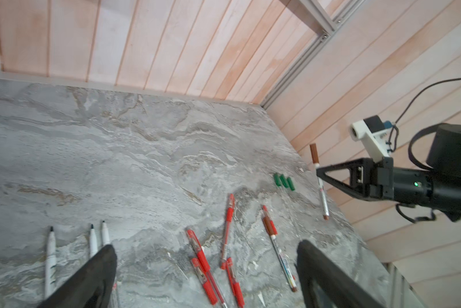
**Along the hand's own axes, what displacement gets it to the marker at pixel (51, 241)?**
Left 7.3in, down 4.6in and forward 3.7in.

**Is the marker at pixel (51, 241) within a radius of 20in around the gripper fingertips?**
Yep.

